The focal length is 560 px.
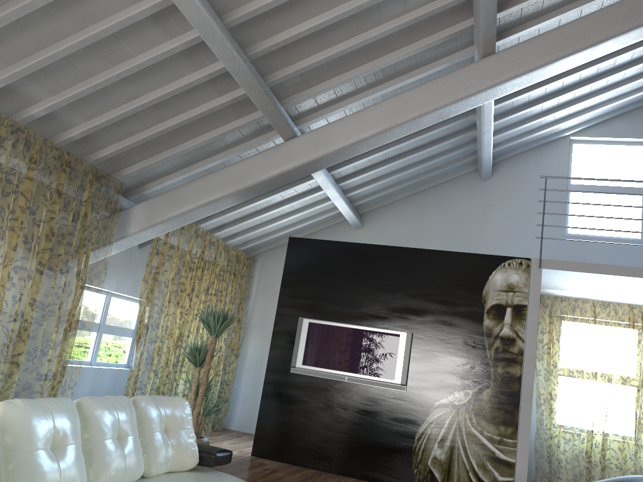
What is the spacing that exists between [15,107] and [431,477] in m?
5.18

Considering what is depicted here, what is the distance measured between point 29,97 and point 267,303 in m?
4.97

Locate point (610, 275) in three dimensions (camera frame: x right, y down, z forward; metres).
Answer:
(3.01, 0.36, 5.81)

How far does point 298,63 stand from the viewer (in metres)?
4.82

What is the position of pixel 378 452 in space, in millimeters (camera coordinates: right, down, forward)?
(612, 2275, 5995)

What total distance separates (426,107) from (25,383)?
7.66m

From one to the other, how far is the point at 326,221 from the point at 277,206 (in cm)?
130

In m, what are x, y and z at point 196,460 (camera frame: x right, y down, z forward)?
(-0.75, 1.31, 3.32)

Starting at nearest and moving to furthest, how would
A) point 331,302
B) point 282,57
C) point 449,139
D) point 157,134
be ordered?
1. point 282,57
2. point 157,134
3. point 331,302
4. point 449,139

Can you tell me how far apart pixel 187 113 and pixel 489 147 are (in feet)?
12.9

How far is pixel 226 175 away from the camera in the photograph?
552 cm

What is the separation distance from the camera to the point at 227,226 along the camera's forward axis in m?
7.53

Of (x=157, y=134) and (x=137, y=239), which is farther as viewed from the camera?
(x=137, y=239)

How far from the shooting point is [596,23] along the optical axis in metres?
4.88

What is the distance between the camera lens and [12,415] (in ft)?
7.19

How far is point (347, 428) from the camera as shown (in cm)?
615

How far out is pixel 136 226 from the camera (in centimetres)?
566

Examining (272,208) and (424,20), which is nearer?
(424,20)

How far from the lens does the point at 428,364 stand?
20.0ft

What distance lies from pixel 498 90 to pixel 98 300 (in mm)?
7455

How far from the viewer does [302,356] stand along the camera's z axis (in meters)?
6.44

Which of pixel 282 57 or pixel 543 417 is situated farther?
pixel 543 417

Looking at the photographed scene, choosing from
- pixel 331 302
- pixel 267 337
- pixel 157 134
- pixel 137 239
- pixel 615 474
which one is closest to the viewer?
pixel 157 134
